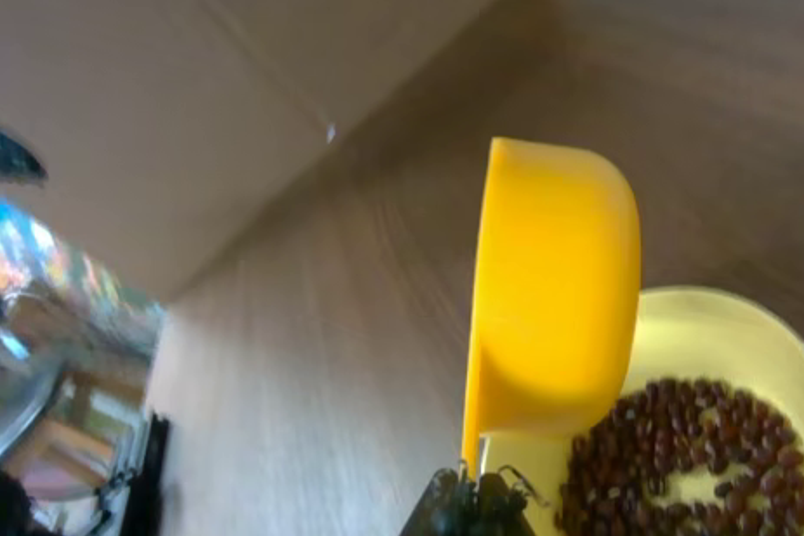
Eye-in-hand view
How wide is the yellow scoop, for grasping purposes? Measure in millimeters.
28
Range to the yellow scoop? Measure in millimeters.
96
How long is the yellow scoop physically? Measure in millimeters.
54
